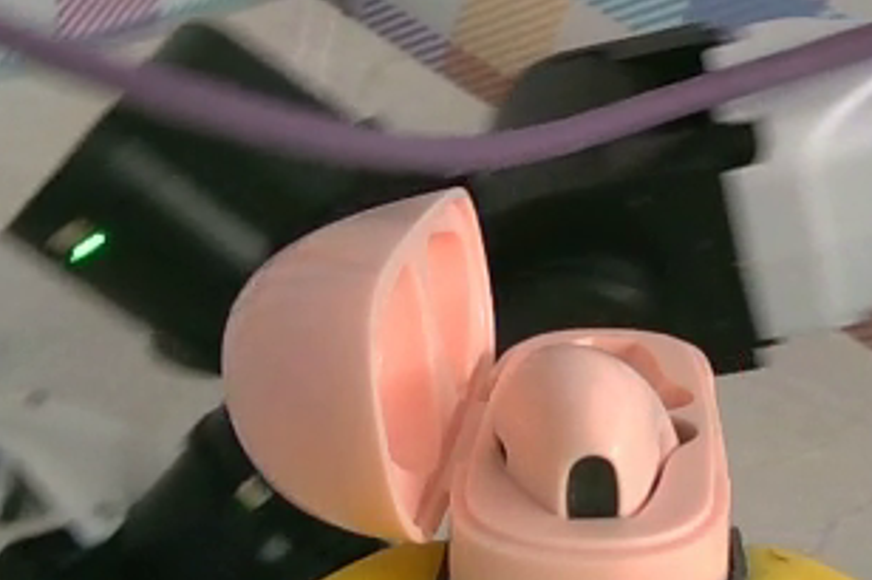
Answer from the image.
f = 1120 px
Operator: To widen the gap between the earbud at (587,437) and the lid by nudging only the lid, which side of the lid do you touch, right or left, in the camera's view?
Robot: right
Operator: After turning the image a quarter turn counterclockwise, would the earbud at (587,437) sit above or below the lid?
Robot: above
